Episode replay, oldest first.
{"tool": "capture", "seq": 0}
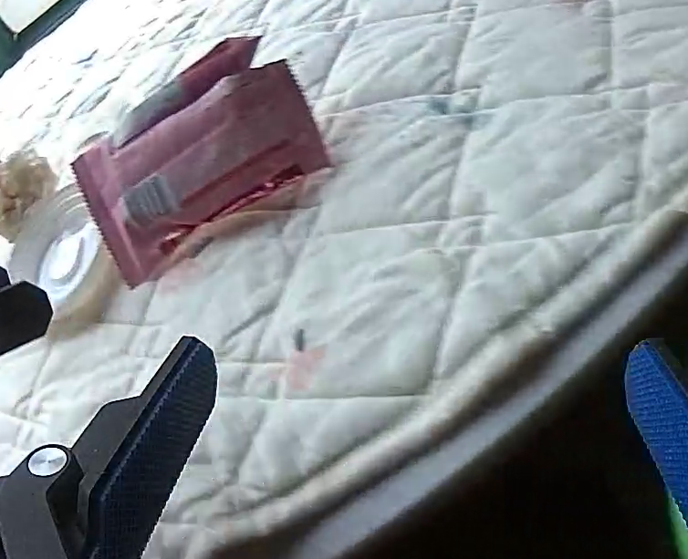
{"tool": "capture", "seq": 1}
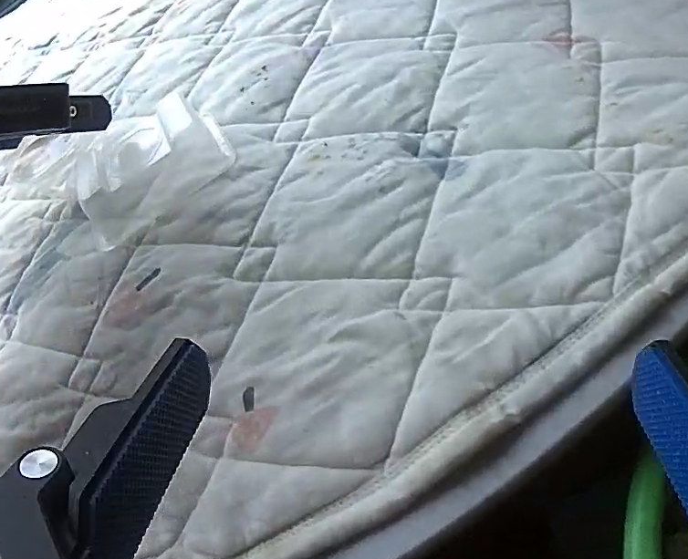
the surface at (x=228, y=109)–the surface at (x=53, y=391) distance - 17.6 centimeters
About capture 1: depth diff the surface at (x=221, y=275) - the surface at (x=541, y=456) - 6.9 centimeters
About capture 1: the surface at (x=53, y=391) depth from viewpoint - 23.5 centimeters
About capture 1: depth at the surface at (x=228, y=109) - 29.8 centimeters
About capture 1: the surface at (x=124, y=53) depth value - 38.1 centimeters
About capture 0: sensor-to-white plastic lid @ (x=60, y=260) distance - 32.2 centimeters
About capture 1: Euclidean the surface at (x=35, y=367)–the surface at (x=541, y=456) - 22.8 centimeters
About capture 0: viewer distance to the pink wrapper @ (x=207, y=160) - 25.3 centimeters
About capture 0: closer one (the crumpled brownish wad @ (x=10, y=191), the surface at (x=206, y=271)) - The surface at (x=206, y=271)
